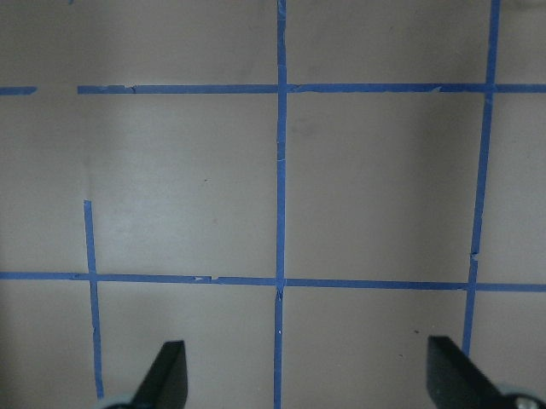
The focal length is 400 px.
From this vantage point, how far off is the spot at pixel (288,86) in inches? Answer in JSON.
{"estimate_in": 18.4}
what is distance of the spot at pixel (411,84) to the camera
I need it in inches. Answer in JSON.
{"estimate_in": 18.0}
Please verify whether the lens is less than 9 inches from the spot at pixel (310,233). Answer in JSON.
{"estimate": false}
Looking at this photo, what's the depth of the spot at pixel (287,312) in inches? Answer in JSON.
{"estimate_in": 20.2}
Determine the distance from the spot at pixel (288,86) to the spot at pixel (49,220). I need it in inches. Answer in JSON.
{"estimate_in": 13.8}
